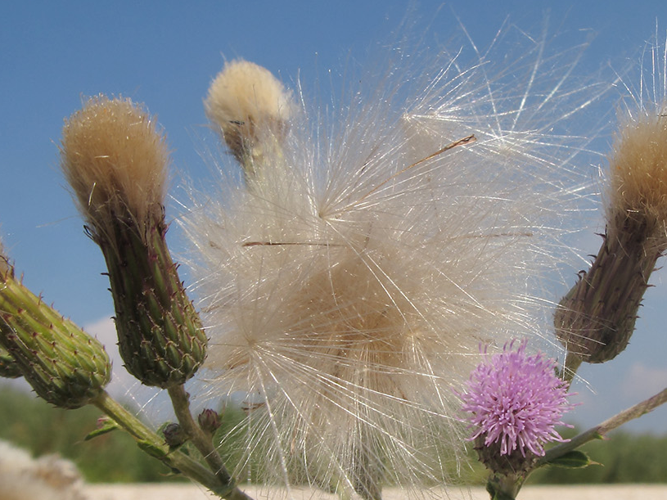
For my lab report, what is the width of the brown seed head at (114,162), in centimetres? 1.0 cm
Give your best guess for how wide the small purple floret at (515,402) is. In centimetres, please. 1.1 cm
